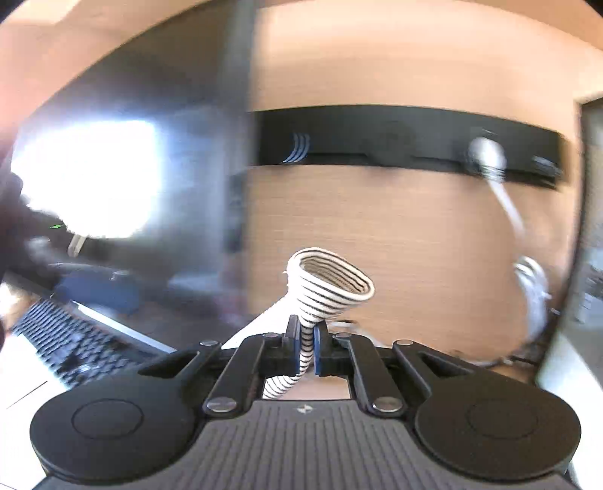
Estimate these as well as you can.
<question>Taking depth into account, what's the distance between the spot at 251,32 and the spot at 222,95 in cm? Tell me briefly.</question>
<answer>Around 6.8 cm.</answer>
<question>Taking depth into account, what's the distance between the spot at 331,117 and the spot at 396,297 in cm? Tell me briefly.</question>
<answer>Around 26.6 cm.</answer>
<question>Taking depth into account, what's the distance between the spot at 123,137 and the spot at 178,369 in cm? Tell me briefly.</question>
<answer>Around 28.0 cm.</answer>
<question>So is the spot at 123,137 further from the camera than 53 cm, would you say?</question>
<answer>No</answer>
